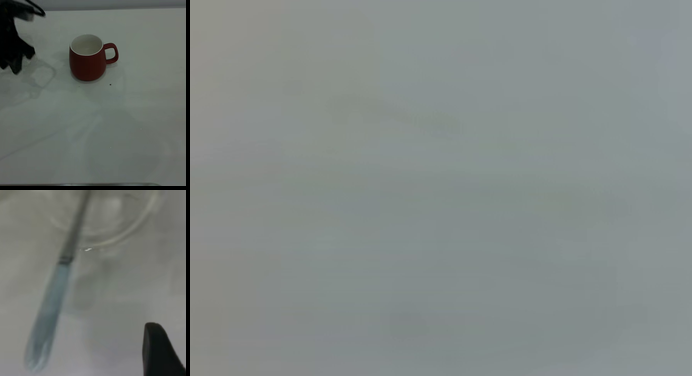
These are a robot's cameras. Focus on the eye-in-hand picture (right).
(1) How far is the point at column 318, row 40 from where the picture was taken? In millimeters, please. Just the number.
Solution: 556
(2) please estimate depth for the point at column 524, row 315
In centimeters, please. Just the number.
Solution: 47.0
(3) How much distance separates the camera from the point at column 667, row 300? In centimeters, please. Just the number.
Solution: 47.8
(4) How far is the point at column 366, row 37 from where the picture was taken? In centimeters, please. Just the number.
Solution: 55.9
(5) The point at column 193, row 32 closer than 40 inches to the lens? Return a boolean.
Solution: True
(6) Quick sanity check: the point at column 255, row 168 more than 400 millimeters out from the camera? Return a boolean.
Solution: True
